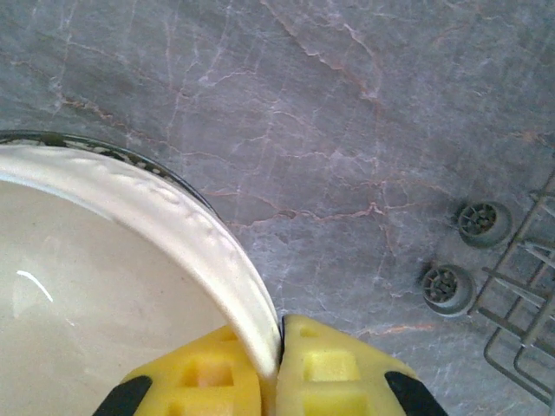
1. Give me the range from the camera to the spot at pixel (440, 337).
Close to 286 mm.
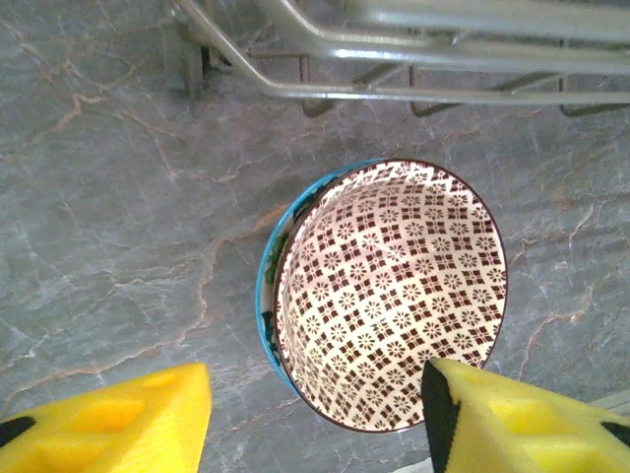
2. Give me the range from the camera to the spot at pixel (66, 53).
Close to 178 mm.
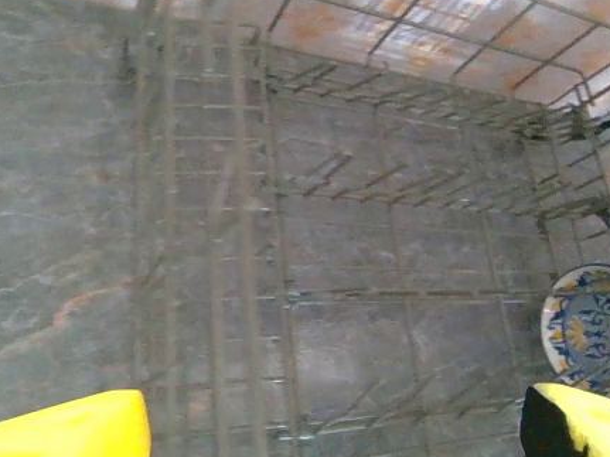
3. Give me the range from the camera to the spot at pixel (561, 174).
Close to 680 mm.
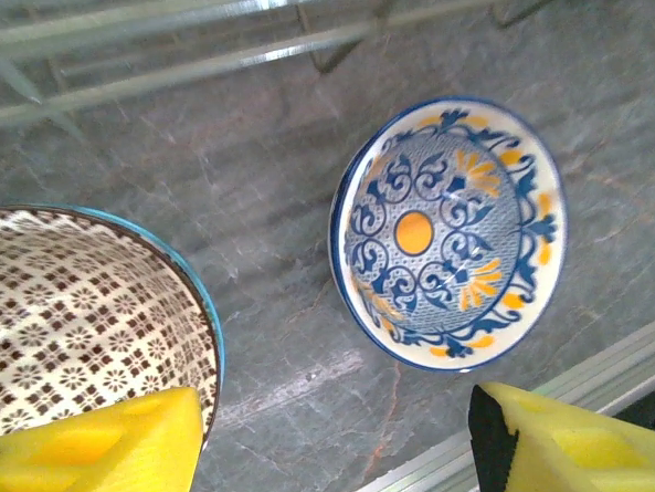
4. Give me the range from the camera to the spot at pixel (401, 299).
Close to 228 mm.
